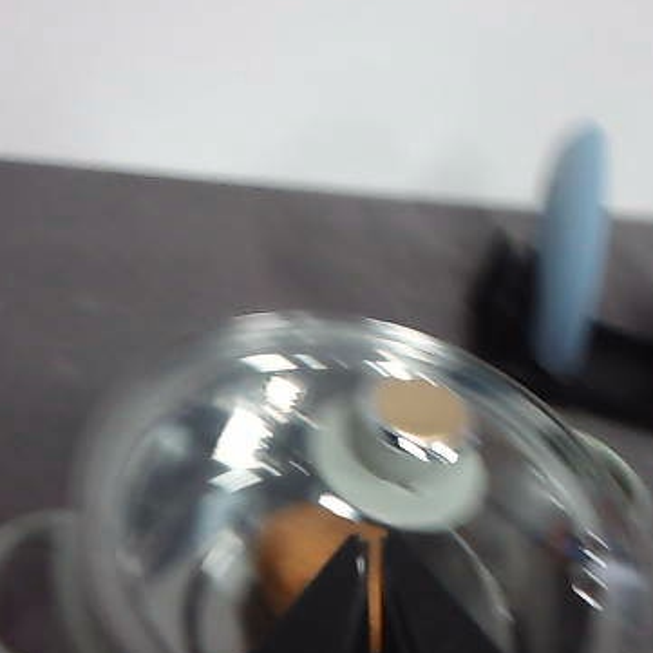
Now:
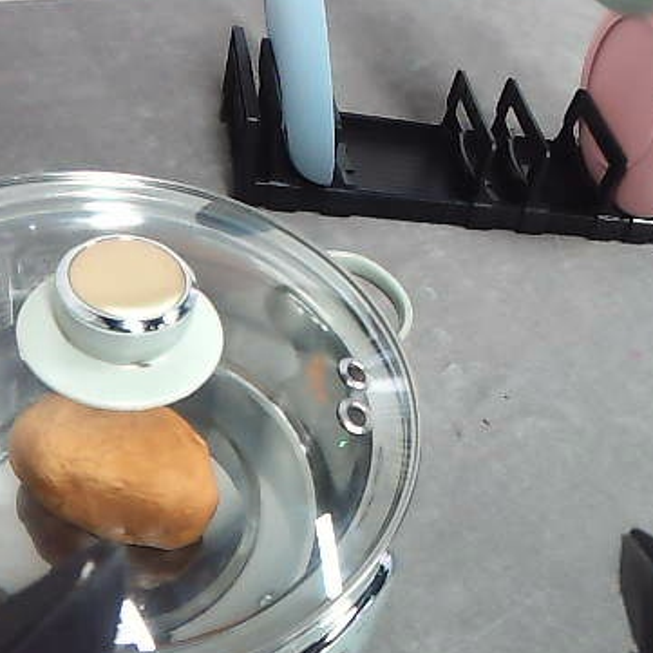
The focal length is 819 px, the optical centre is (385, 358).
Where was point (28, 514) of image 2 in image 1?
[254, 611]
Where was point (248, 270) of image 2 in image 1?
[496, 437]
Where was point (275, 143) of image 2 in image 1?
[520, 335]
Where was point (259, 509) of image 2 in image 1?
out of view
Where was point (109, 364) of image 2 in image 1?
[379, 479]
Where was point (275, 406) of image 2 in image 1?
[490, 574]
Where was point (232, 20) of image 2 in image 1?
[492, 227]
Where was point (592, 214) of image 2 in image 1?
out of view
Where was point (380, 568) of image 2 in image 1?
out of view
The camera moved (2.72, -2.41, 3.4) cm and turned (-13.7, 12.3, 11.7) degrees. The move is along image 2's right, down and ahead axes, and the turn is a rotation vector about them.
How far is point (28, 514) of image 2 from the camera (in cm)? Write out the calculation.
In image 1: (254, 611)
Lens distortion: small
Without the rotation = (254, 611) rotated by (13.7, -12.3, -11.7) degrees = (112, 455)
Parallax in x = 112 - 28 = 84 px
Pixels from centre = 112 - 385 = -273 px
Depth = (focal length · move right - pixels from centre · move ahead) / parallax = (819 · 2.72 - (-273) · 3.4) / 84 = (2227.68 - (-928.2)) / 84 = 3155.88 / 84 = 37.6 cm
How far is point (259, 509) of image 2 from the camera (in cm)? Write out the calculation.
In image 1: out of view, so can't triangulate
Depth by eye ≈ 42.8 cm
